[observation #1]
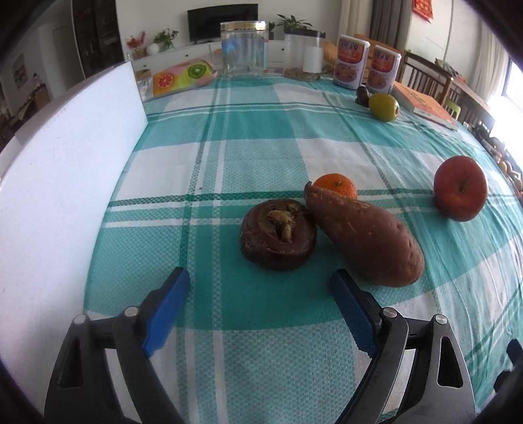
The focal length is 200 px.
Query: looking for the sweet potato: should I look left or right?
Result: right
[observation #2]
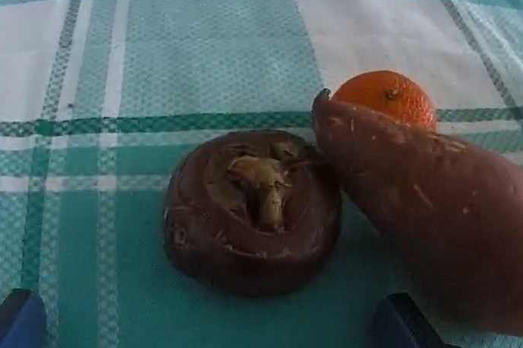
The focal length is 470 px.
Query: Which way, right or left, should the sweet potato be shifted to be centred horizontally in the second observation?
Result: left
